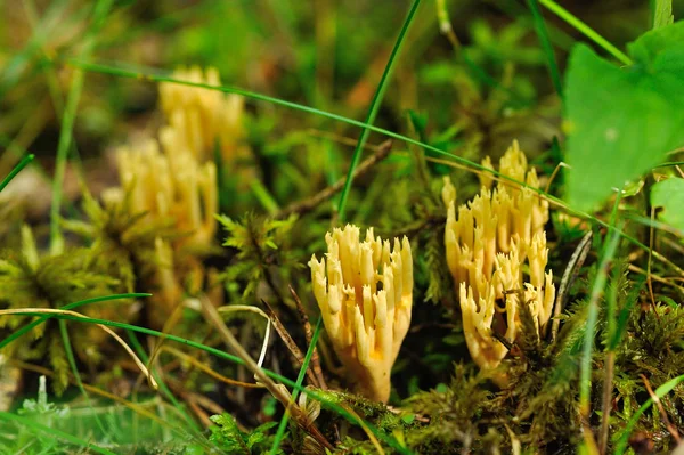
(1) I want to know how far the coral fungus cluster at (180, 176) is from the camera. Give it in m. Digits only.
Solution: 0.287
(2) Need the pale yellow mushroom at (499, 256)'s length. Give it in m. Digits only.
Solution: 0.058
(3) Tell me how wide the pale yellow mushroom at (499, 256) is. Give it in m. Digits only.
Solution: 0.026
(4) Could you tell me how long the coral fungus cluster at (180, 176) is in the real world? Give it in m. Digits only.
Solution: 0.083
